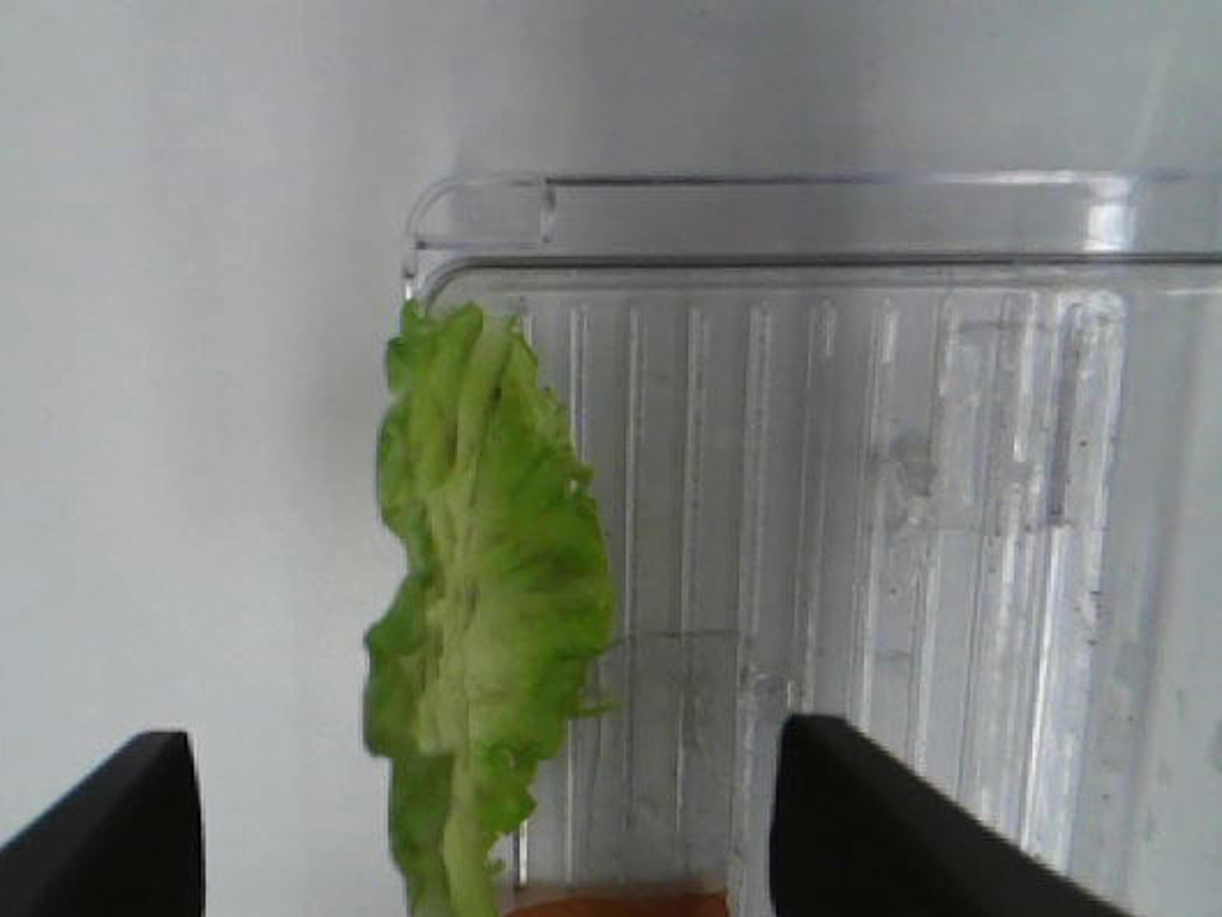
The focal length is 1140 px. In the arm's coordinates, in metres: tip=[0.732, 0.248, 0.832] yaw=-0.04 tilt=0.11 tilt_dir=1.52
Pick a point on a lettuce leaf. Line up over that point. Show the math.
Lettuce leaf: at (495, 624)
Where the gripper would land: (470, 588)
Gap right in the picture: about 0.004 m
Gap up in the picture: about -0.011 m
Picture right, in the arm's axes = (cos(yaw), sin(yaw)) = (cos(-0.04), sin(-0.04)) = (0.999, -0.040)
Picture up, in the arm's axes = (-sin(yaw), cos(yaw)) = (0.040, 0.999)
Move = gap right * picture right + gap up * picture up = 0.004 * (0.999, -0.040) + (-0.011) * (0.040, 0.999) = (0.004, -0.011) m
Target = tip + move = (0.732, 0.248) + (0.004, -0.011) = (0.736, 0.237) m
Length of the move = sqrt(0.004^2 + (-0.011)^2) = 0.012 m
Lined up to begin with (within 0.02 m)? 0.012 < 0.02, so yes
